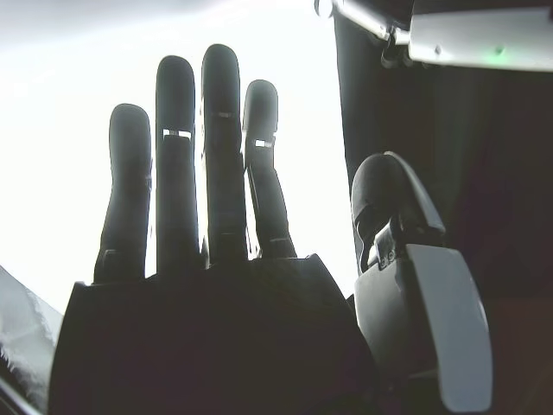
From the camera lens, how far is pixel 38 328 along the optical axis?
14.59 inches

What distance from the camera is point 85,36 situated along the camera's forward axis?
0.821ft

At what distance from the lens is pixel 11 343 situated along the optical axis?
34.1 cm
